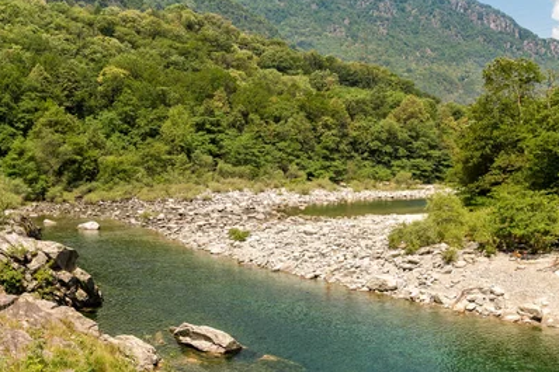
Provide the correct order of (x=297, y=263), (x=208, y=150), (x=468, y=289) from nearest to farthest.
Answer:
(x=468, y=289) < (x=297, y=263) < (x=208, y=150)

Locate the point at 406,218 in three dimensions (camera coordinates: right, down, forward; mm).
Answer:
(11317, 2887, 42883)

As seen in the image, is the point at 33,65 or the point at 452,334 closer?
the point at 452,334

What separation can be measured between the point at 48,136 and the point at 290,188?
30684 mm

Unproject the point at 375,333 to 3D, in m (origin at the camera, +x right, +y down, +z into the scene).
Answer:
(4.11, 6.30, 20.46)

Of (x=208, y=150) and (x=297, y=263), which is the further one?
(x=208, y=150)

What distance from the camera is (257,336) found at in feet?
66.1

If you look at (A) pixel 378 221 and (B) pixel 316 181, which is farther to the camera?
(B) pixel 316 181

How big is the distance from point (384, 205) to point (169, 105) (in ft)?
126

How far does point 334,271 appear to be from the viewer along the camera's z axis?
29223mm

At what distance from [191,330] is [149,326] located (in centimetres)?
278

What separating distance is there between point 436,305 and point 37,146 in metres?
49.3

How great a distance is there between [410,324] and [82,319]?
531 inches

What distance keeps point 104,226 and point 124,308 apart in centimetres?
2215

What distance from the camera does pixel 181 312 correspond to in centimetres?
2277

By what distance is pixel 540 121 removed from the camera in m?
35.2

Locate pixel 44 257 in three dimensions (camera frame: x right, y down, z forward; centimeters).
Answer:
(-1081, 333, 2304)

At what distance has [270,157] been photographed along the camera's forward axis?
76.0m

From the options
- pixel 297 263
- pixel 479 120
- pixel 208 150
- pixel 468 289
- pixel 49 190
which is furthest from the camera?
pixel 208 150

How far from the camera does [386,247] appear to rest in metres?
32.3

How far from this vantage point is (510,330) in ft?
67.6

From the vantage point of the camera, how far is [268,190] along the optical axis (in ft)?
223

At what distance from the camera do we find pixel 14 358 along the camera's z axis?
11.1 meters
